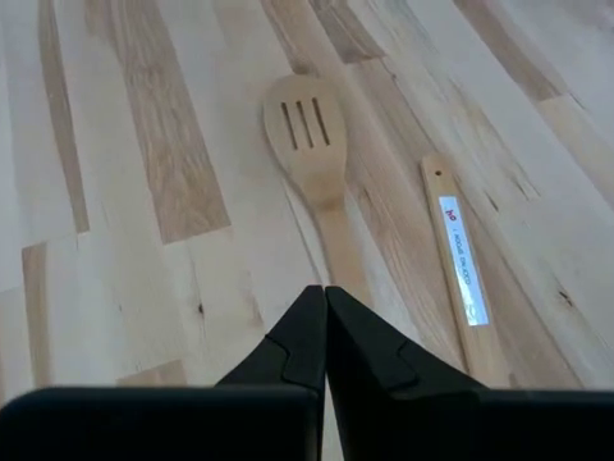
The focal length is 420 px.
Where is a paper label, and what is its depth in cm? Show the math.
Position in the image: (454, 224)
Endpoints: (449, 196), (478, 324)
Size in pixels = √((478 - 449)² + (324 - 196)²) = 131 px
Real size ≈ 8.8 cm
Depth = focal length × real size / size in pixels = 420 × 8.8 / 131 = 28.2 cm
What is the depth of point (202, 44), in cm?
35.5
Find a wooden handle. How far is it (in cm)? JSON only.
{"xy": [485, 359], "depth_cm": 24.9}
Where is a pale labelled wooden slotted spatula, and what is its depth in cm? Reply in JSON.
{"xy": [303, 121], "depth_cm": 31.9}
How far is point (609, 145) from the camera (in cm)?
32.4
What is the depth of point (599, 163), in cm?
31.5
